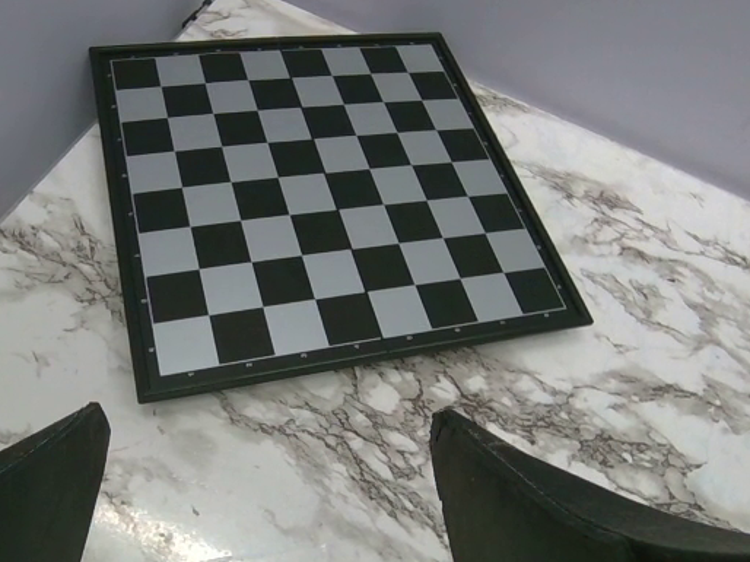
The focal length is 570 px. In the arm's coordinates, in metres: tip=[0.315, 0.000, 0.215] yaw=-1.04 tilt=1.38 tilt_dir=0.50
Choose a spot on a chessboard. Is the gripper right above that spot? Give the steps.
Chessboard: pixel (321, 206)
Going straight down, the gripper lands at: (226, 553)
Gap right in the image ≈ 0.056 m
Gap up in the image ≈ 0.239 m
Image right, in the arm's axes = (cos(yaw), sin(yaw)) = (cos(-1.04), sin(-1.04)) = (0.506, -0.862)
Image up, in the arm's axes = (-sin(yaw), cos(yaw)) = (0.862, 0.506)
Move = gap right × image right + gap up × image up = 0.056 × (0.506, -0.862) + 0.239 × (0.862, 0.506) = (0.234, 0.073) m
Goal = tip + move = (0.315, 0.000) + (0.234, 0.073) = (0.549, 0.073) m
Length of the move = √(0.234² + 0.073²) = 0.245 m
Lined up (within 0.02 m)? 0.245 ≥ 0.02, so no
